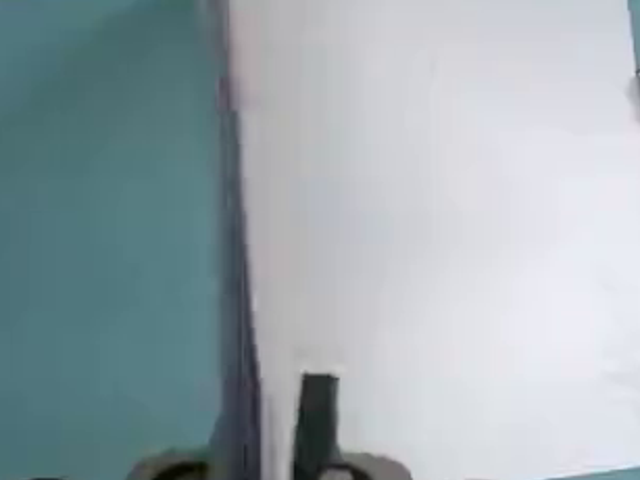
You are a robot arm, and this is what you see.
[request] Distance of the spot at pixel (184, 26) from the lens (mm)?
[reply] Approximately 276 millimeters.
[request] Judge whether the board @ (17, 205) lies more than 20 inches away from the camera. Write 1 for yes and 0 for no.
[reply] 0
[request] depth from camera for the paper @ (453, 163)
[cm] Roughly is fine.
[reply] Depth: 28 centimeters.
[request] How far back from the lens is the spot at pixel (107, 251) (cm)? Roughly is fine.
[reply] Maybe 28 centimeters.
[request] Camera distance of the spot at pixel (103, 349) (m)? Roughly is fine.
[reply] The camera is 0.29 meters from the spot at pixel (103, 349).
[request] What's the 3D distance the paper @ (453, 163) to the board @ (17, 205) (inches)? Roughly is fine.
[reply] Just about 6 inches.
